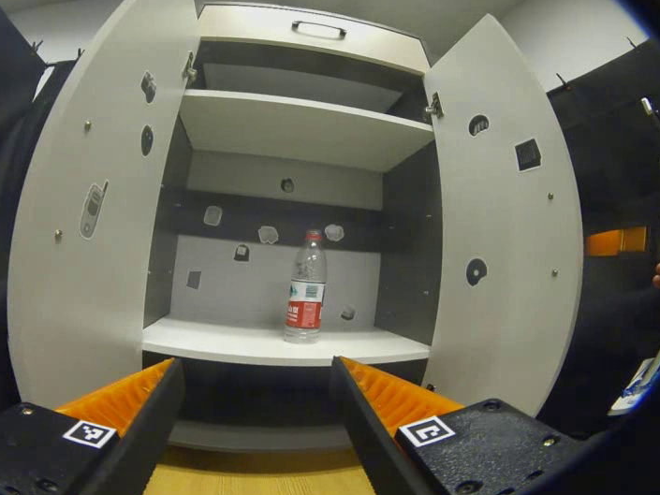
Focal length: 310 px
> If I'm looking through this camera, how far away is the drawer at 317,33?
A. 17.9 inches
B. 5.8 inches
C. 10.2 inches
A
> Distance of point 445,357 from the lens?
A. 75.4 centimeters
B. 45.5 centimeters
B
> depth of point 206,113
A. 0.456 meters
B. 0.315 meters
A
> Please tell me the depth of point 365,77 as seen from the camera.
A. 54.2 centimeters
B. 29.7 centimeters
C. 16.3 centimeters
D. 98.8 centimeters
A
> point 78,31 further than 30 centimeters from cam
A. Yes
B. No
A
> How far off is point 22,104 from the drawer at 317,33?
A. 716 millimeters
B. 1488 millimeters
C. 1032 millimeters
C
